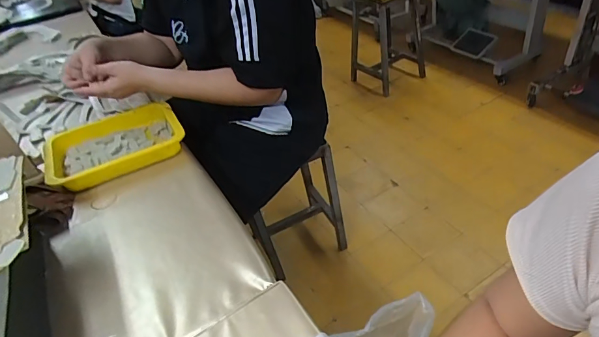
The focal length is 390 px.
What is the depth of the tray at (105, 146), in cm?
81.5
